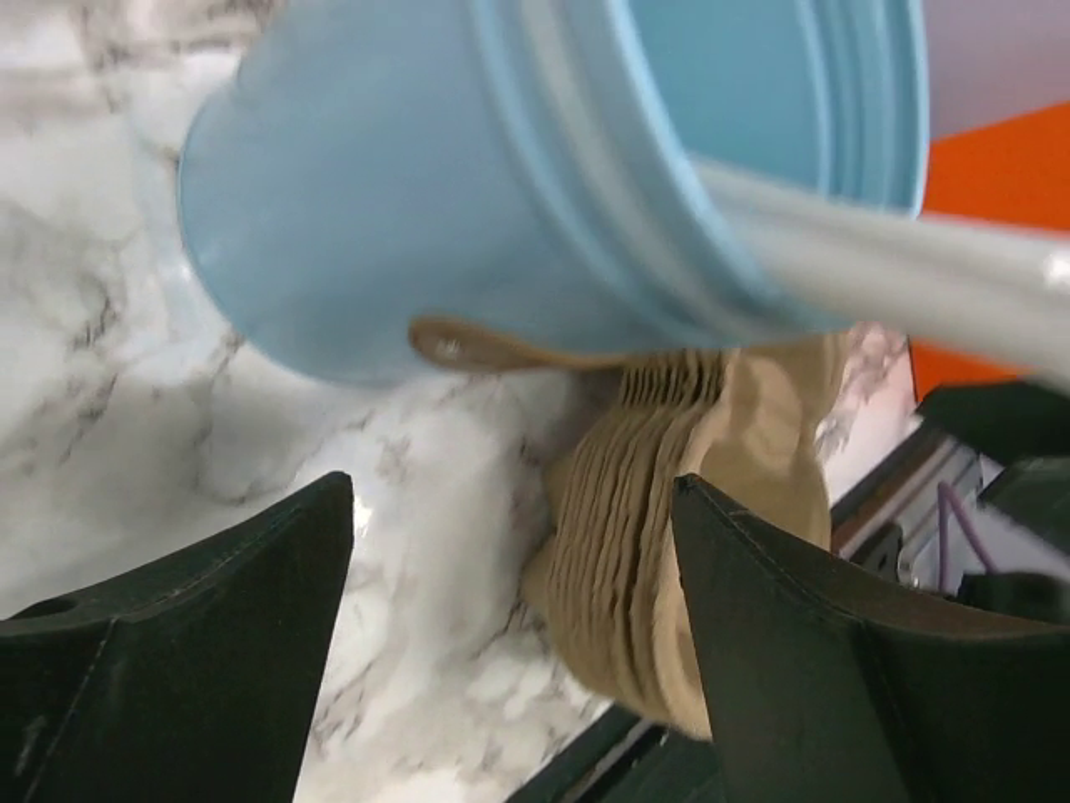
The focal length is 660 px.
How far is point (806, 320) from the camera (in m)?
0.096
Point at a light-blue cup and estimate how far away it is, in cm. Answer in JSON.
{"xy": [462, 159], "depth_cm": 9.6}
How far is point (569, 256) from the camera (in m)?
0.096
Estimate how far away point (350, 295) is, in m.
0.142
